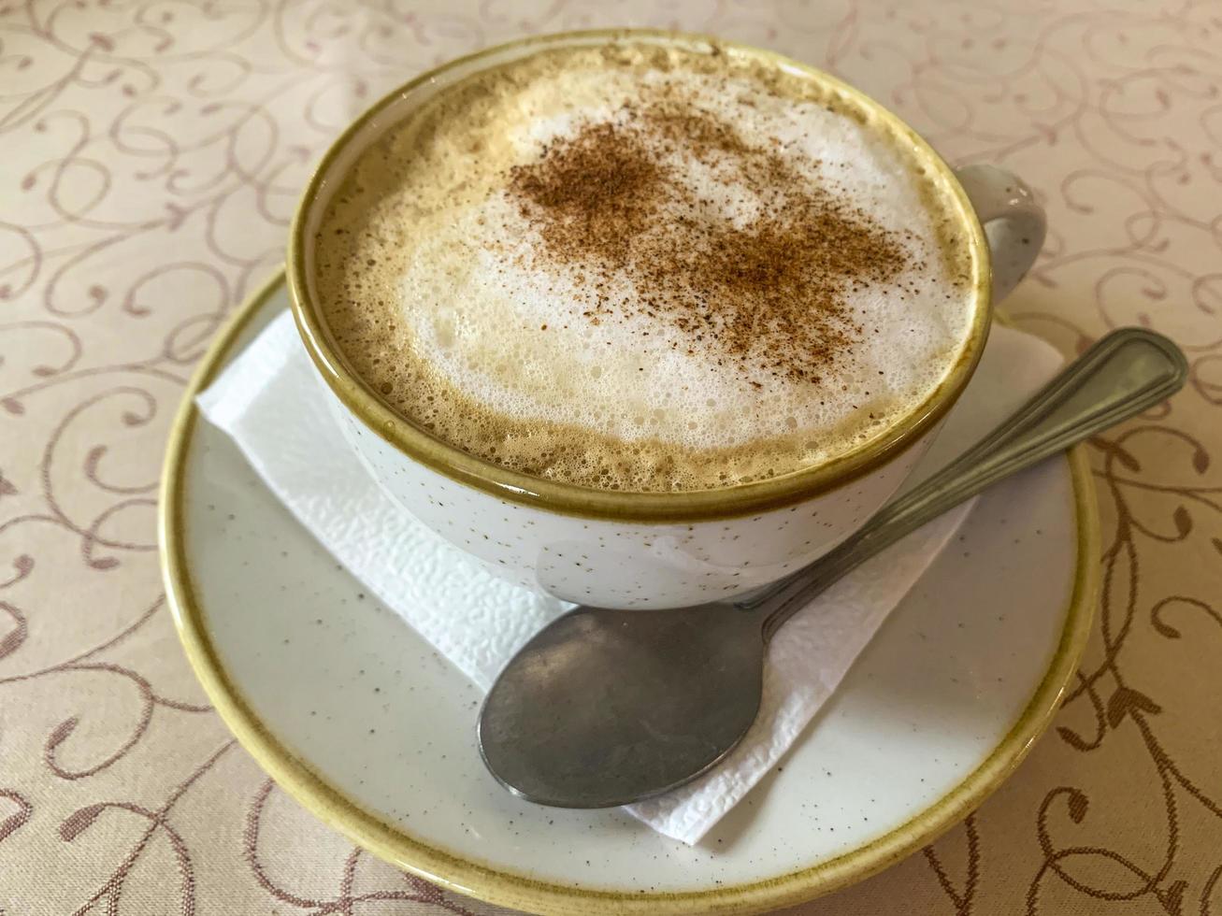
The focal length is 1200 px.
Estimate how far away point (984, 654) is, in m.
0.192
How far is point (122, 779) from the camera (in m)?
0.193
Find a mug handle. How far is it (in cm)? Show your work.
Location: (1005, 222)
Edges: (989, 165), (1020, 279)
Span in the image = √((1020 − 989)² + (279 − 165)²) = 118 px
Actual span ≈ 2.0 cm
Depth = focal length × actual span / span in the image = 1200 × 2.0 / 118 = 20.3 cm
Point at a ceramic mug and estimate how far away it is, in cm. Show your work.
Location: (617, 519)
Edges: (354, 446), (971, 366)
Span in the image = √((971 − 354)² + (446 − 366)²) = 622 px
Actual span ≈ 8.9 cm
Depth = focal length × actual span / span in the image = 1200 × 8.9 / 622 = 17.2 cm
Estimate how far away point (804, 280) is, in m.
0.189
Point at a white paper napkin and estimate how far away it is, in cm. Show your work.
Location: (510, 610)
Edges: (198, 403), (895, 605)
Span in the image = √((895 − 198)² + (605 − 403)²) = 726 px
Actual span ≈ 12.4 cm
Depth = focal length × actual span / span in the image = 1200 × 12.4 / 726 = 20.5 cm
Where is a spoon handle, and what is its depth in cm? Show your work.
Location: (1003, 452)
Edges: (747, 609), (1172, 346)
Span in the image = √((1172 − 747)² + (609 − 346)²) = 500 px
Actual span ≈ 9.0 cm
Depth = focal length × actual span / span in the image = 1200 × 9.0 / 500 = 21.6 cm
